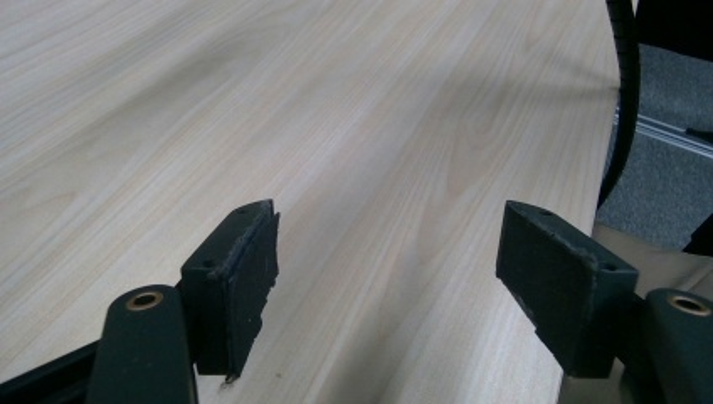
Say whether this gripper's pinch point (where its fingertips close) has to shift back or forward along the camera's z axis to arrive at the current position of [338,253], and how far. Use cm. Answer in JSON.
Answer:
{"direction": "forward", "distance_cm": 5.7}

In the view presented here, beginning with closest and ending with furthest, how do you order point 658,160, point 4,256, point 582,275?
point 582,275
point 4,256
point 658,160

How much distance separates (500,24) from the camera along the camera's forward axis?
11.11 inches

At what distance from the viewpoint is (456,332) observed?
0.499 ft

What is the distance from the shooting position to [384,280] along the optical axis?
16.4 centimetres

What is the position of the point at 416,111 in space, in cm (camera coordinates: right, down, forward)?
(3.7, -5.6, 22.4)

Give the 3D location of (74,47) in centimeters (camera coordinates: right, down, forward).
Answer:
(-19.5, -10.7, 25.1)

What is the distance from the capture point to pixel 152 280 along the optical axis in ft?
0.526

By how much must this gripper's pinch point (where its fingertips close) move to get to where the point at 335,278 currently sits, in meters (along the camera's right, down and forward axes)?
(-0.019, 0.027, 0.050)

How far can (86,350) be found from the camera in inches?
2.41

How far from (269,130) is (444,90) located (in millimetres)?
115

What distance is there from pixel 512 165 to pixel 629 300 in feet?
0.473

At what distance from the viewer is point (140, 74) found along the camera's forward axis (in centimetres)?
23.7

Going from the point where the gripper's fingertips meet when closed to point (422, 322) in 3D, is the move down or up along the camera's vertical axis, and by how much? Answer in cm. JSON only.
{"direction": "down", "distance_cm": 4.3}

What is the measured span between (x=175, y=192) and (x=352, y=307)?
10.8 centimetres

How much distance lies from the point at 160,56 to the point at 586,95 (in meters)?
0.287

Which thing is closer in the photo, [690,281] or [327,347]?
[327,347]

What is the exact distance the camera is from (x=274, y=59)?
249 mm

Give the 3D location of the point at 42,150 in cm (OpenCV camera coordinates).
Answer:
(-17.3, -2.8, 19.9)

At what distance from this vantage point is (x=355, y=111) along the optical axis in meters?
0.223

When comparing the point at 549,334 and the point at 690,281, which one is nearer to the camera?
the point at 549,334

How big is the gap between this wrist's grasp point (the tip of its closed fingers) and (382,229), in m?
0.065

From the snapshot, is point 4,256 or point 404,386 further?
point 4,256

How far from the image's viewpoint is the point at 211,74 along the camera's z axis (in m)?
0.239

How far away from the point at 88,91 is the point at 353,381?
0.767ft

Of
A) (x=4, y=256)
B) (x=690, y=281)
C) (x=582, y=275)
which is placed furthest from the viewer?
(x=690, y=281)

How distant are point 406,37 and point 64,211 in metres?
0.237
